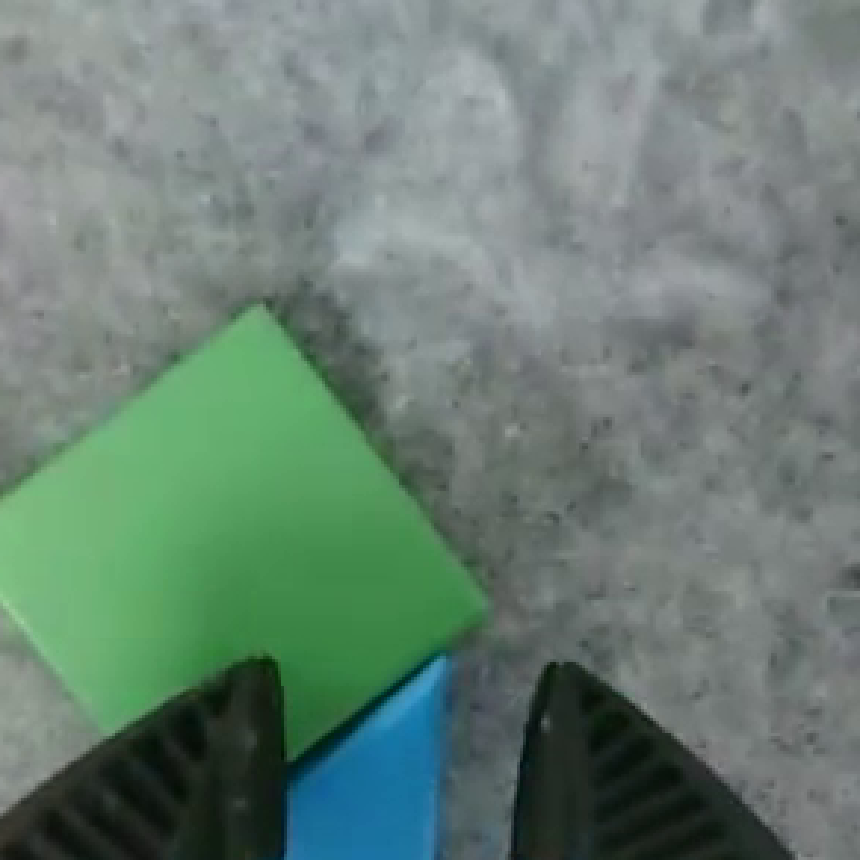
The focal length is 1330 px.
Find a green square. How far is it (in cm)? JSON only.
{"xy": [223, 524], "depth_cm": 12.0}
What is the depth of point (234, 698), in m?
0.114
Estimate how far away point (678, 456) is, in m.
0.131
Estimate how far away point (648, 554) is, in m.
0.132
